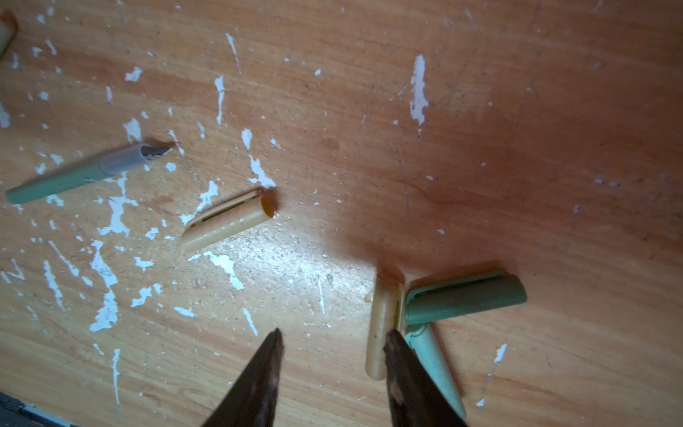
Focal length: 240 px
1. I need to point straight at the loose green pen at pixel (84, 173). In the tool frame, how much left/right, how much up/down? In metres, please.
It's 0.145 m left and 0.041 m up in the gripper's frame.
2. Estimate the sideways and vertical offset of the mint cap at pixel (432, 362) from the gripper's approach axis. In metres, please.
To line the gripper up with the mint cap at pixel (432, 362) in its own frame, it should move 0.055 m right and 0.042 m down.
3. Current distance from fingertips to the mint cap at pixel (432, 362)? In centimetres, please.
Looks like 7.2 cm.
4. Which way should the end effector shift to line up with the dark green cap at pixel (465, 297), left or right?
The answer is right.
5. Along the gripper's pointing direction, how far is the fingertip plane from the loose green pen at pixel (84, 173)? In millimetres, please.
74 mm or so.
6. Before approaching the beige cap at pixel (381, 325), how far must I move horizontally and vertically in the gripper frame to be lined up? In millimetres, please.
The sideways and vertical offset from the gripper's axis to the beige cap at pixel (381, 325) is 27 mm right and 26 mm down.
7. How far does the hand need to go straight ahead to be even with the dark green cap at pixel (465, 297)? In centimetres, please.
Still 2.6 cm.
